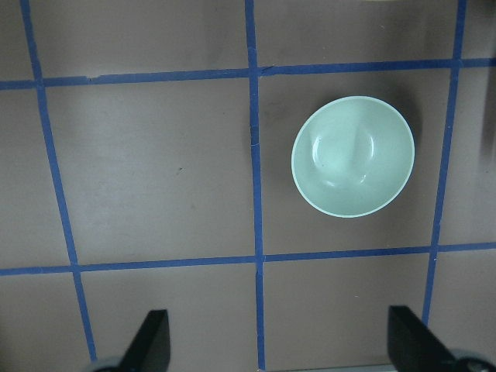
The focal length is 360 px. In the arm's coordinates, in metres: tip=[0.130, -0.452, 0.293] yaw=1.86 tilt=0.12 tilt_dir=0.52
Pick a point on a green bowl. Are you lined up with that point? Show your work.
Green bowl: pixel (353, 154)
Going straight down, the gripper lands at: (252, 178)
Error right in the image: about 0.122 m
Error up in the image: about 0.028 m
Image right, in the arm's axes = (cos(yaw), sin(yaw)) = (cos(1.86), sin(1.86)) = (-0.285, 0.958)
Image up, in the arm's axes = (-sin(yaw), cos(yaw)) = (-0.958, -0.285)
Move = error right * image right + error up * image up = 0.122 * (-0.285, 0.958) + 0.028 * (-0.958, -0.285) = (-0.062, 0.109) m
Target = tip + move = (0.130, -0.452) + (-0.062, 0.109) = (0.068, -0.343) m
Length of the move = sqrt((-0.062)^2 + 0.109^2) = 0.125 m
Lined up (within 0.02 m)? 0.125 >= 0.02, so no
